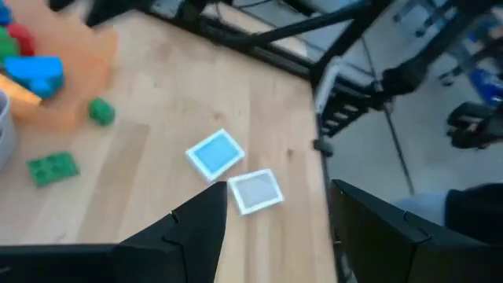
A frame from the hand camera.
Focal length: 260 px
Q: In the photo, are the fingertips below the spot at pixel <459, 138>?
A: Yes.
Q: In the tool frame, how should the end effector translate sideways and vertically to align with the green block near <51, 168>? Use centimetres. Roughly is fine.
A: In the gripper's frame, pointing the fingers straight at the green block near <51, 168> calls for a shift of 27 centimetres left and 8 centimetres down.
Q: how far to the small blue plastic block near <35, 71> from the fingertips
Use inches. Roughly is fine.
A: Estimated at 17 inches.
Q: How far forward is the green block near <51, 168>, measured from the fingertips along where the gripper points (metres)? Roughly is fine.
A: 0.19 metres.
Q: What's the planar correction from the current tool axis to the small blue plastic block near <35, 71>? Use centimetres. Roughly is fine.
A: Move the gripper 32 centimetres left and 3 centimetres up.
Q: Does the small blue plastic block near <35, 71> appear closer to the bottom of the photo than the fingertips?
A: No.
